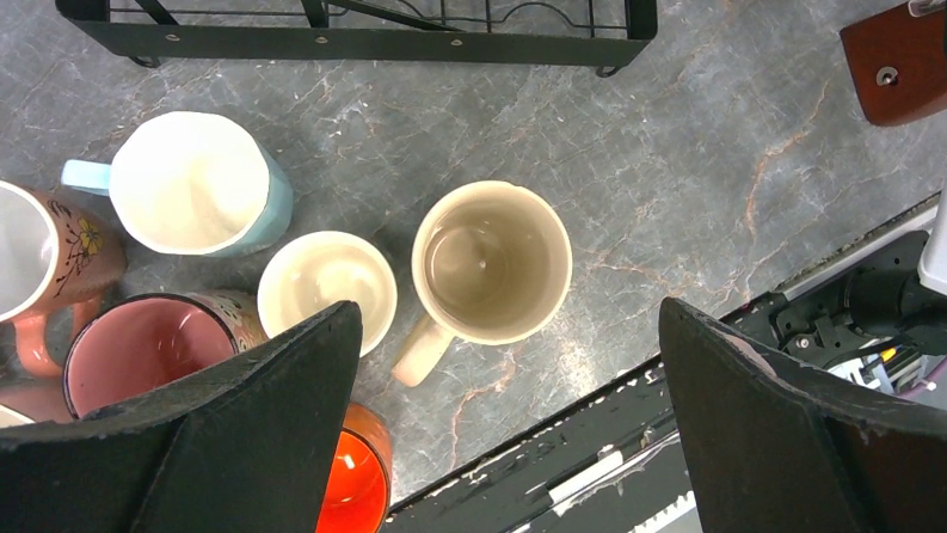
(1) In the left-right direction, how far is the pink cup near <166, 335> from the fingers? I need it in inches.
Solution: left by 9.6 inches
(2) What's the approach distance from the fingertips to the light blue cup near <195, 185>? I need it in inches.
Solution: 7.4 inches
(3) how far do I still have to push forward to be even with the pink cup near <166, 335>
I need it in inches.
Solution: 4.1 inches
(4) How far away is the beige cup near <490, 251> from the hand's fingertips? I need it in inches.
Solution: 10.9 inches
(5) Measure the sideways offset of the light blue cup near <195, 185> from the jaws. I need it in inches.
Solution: left by 8.8 inches
